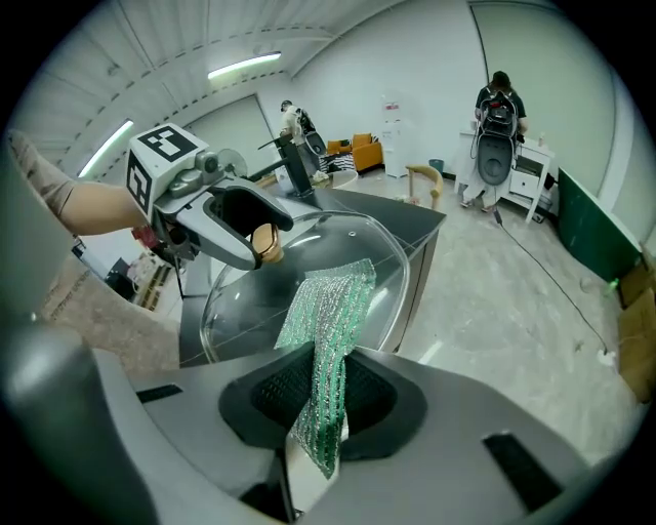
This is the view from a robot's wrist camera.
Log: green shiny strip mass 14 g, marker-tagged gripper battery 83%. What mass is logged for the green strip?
The green strip's logged mass is 14 g.
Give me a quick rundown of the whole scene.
A gripper holds a shiny green strip in front of a clear domed lid on a dark counter, with a second gripper-like device with black-and-white markers held by an arm on the left. Two people wearing backpack-like gear stand further back in a white-walled room. There's orange seating, a white table and some cardboard boxes around the room.
Distance of the spot at pixel <394, 182> from camera < 0.9 metres?
no
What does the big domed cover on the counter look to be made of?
Clear glass or plastic
Does the camera see the lid at <384, 261> from a shorter distance than the spot at pixel <356, 148>?
yes
In terms of distance from the camera, by what margin does the spot at pixel <347, 167> exceed the spot at pixel <458, 214>, in m?
approximately 1.34 metres
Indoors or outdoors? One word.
Indoors
Is the spot at pixel <433, 317> farther from the camera than the spot at pixel <454, 164>, or is it the other way around?
the spot at pixel <454, 164>
